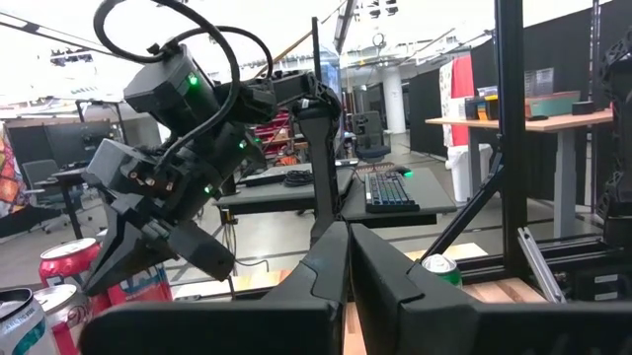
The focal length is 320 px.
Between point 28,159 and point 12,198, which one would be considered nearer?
point 28,159

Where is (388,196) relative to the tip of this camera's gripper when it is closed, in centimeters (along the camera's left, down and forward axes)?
(-21.6, 3.4, 92.8)

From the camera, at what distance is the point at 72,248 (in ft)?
1.224

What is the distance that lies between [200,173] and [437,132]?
4.755m

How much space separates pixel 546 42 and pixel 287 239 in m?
2.956

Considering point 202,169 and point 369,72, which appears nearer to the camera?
point 202,169

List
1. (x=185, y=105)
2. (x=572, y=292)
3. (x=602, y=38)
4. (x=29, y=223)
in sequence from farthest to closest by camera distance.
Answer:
(x=29, y=223)
(x=602, y=38)
(x=572, y=292)
(x=185, y=105)

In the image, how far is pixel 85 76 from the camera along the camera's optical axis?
4585 millimetres

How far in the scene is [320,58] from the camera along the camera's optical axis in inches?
34.95

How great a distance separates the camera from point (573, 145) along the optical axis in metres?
2.018

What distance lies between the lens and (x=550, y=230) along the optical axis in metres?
2.441

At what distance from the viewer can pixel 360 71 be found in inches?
205.14

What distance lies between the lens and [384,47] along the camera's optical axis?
5027 millimetres

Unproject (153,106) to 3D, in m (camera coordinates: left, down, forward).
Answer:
(0.141, -0.063, 0.270)

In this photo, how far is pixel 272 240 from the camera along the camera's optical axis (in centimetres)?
312.6

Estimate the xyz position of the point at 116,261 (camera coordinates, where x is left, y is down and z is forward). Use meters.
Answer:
(0.181, 0.073, 0.283)

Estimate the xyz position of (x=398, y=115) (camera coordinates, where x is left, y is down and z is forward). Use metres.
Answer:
(-1.310, -1.064, 5.263)

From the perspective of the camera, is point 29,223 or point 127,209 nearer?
point 127,209

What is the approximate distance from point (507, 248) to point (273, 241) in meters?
2.647

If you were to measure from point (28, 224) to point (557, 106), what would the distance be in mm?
5695

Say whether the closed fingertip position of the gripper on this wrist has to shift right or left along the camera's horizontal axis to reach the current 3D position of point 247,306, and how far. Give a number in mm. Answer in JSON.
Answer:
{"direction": "left", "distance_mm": 18}

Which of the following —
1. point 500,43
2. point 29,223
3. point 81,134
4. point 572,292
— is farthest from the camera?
point 29,223

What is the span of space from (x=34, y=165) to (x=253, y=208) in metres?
3.987

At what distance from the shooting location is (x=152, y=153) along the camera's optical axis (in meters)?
0.289

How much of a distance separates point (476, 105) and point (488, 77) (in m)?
1.079

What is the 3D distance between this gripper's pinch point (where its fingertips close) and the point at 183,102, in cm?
23.1

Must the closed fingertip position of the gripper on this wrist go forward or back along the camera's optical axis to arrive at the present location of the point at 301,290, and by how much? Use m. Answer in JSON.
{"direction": "back", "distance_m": 0.048}
